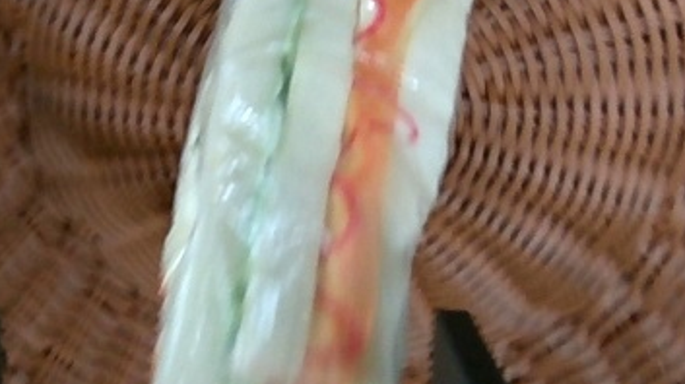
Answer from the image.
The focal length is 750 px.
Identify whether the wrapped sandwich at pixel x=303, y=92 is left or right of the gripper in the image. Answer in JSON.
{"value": "right"}

